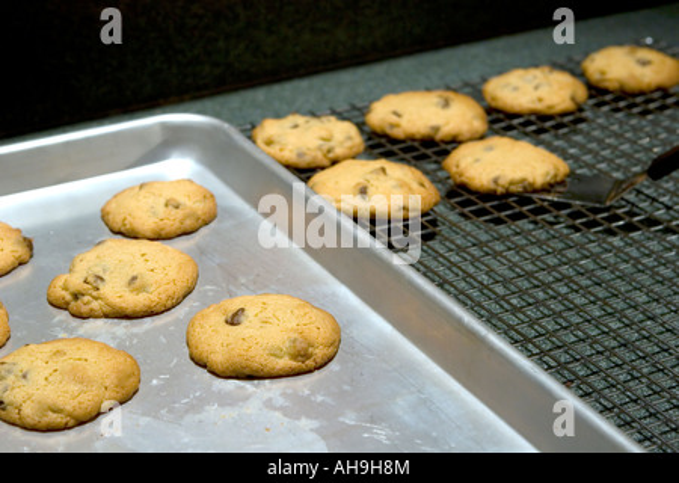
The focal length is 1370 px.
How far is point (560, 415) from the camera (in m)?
0.543
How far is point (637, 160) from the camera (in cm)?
75.1
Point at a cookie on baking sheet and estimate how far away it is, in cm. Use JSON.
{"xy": [263, 337], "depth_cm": 60.8}
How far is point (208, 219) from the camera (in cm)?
70.6
